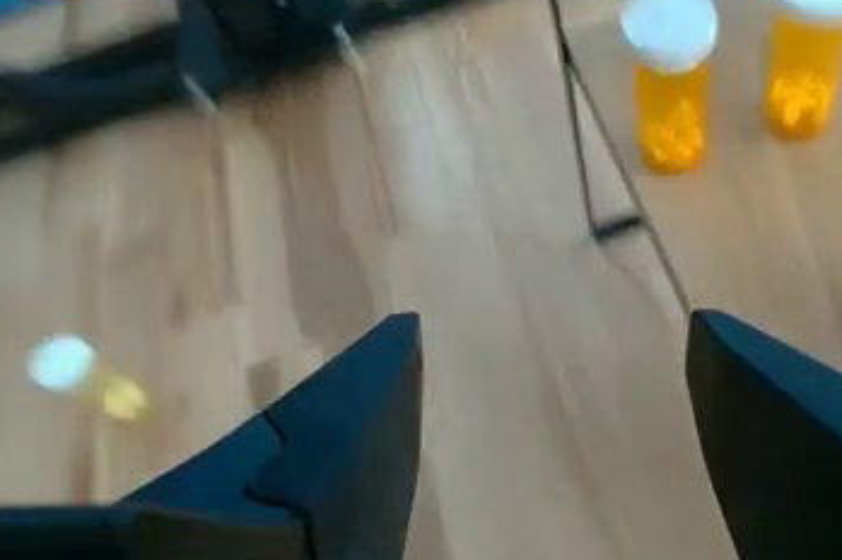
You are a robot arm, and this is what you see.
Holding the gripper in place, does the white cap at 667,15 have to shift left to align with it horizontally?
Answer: yes
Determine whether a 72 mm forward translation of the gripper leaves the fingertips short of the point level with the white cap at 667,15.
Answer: yes
